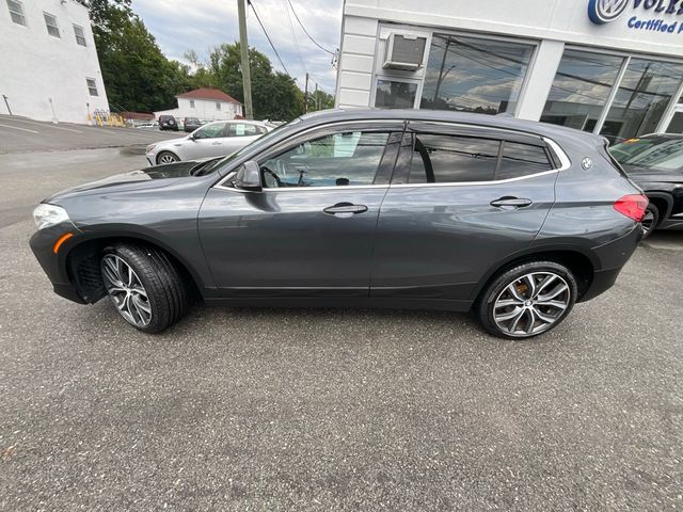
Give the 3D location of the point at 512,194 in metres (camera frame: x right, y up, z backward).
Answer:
(1.15, 0.41, -2.07)

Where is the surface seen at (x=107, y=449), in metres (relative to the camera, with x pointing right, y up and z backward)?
(-1.18, -0.98, -1.56)

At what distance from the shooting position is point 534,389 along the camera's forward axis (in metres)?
2.07

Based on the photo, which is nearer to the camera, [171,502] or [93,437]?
[171,502]

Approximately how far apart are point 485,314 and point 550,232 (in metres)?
0.76

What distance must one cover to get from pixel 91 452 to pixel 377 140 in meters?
2.37

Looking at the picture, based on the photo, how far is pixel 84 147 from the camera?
43.4 ft

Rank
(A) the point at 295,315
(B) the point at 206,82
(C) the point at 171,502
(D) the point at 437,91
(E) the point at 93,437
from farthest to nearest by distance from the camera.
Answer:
(B) the point at 206,82
(D) the point at 437,91
(A) the point at 295,315
(E) the point at 93,437
(C) the point at 171,502

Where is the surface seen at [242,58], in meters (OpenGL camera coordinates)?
(-3.44, 6.90, -10.73)

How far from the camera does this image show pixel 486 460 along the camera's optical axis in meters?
1.62

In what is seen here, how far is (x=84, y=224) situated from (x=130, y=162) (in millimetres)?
9992

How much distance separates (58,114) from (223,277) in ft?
96.2

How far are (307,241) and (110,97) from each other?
5361 centimetres

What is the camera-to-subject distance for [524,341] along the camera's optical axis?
8.23 ft

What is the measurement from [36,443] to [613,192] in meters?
3.74

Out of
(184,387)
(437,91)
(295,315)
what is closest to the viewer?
(184,387)

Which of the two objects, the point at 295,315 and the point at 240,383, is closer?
the point at 240,383

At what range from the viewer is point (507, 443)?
1712 mm

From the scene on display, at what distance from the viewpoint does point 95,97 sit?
25.0m

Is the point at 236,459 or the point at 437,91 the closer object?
the point at 236,459

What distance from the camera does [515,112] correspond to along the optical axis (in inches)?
313

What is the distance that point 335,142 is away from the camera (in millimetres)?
2094

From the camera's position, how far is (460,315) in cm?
279
